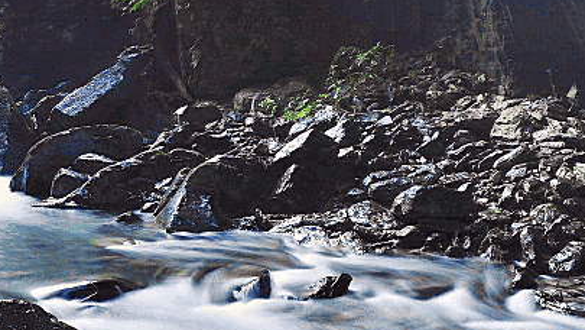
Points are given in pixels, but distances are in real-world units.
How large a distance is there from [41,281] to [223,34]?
137 inches

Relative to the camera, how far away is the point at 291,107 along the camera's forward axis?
591 cm

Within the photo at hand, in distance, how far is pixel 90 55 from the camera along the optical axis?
7.35m

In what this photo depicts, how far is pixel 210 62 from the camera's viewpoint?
21.6 ft

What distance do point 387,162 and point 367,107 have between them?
414mm

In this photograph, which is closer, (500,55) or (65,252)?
(65,252)

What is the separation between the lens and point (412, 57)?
521cm

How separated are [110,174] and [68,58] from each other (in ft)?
8.77

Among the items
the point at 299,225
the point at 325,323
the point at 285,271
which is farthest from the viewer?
the point at 299,225

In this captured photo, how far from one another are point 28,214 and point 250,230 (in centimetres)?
181

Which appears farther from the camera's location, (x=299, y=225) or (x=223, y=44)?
(x=223, y=44)

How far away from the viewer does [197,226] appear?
4866 millimetres

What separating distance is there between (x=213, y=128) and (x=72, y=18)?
255 centimetres

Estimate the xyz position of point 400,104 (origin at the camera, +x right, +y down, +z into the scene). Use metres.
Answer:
(0.72, -0.43, 5.15)

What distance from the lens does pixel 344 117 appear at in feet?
17.1

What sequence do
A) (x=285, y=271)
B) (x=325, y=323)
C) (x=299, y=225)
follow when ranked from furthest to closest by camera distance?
(x=299, y=225) → (x=285, y=271) → (x=325, y=323)

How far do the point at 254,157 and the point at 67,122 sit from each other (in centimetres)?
244

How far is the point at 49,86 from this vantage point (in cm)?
809

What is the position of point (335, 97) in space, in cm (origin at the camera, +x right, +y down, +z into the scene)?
(29, -50, 529)

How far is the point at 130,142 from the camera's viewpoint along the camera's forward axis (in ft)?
21.5

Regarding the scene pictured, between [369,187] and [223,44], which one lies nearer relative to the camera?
[369,187]

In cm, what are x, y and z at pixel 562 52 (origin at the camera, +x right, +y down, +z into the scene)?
(163, -72, 482)

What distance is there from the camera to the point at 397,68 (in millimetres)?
5129
